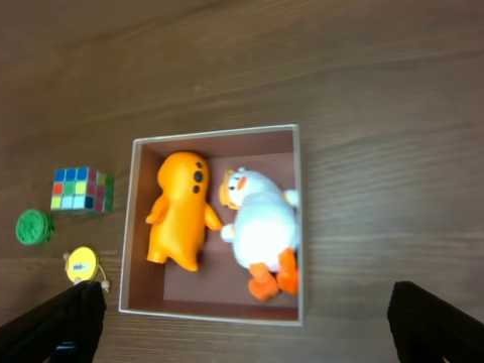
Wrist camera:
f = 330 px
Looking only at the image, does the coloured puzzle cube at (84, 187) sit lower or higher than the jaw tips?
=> Higher
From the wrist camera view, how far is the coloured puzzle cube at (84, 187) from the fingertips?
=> About 15.8 inches
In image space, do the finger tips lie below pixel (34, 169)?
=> Yes
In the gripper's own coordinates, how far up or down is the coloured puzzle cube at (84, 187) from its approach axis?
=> 4.7 inches down
